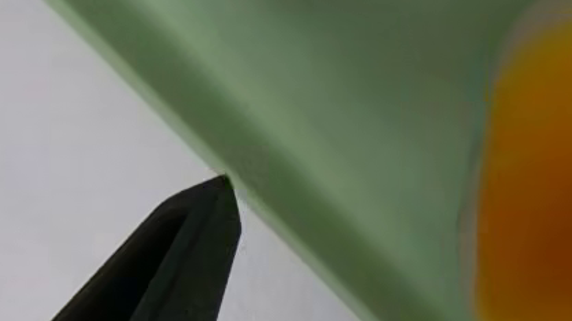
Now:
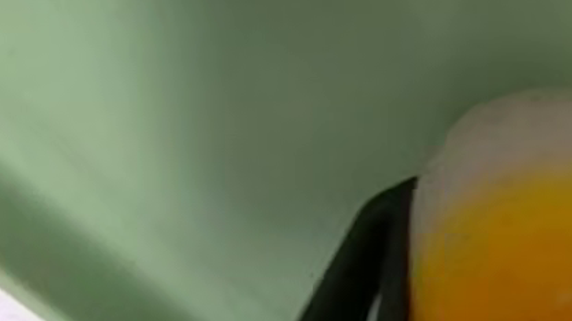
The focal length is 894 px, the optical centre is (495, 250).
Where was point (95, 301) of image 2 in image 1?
[226, 146]
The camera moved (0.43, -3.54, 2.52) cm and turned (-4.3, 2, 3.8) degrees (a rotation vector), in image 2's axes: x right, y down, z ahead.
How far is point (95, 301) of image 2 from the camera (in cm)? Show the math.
In image 1: (226, 146)
Lens distortion: small
Corrected for the turn = (226, 146) rotated by (4.3, -2, -3.8) degrees = (180, 95)
Disparity in y = 95 - 301 = -206 px
Pixels from centre = 95 - 250 = -155 px
Depth = (focal length * move down - pixels from centre * move ahead) / disparity = (894 * (-3.54) - (-155) * 2.52) / (-206) = (-3164.76 - (-390.6)) / (-206) = -2774.16 / (-206) = 13.5 cm
